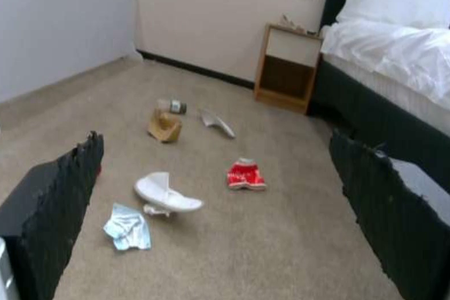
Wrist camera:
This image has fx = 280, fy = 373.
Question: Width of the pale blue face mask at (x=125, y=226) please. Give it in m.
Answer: Something like 0.119 m.

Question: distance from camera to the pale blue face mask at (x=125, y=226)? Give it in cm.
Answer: Maybe 74.9 cm.

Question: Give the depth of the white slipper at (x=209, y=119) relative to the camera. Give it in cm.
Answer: I'd estimate 153.2 cm.

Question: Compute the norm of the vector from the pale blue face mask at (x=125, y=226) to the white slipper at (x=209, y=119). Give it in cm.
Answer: They're about 86.9 cm apart.

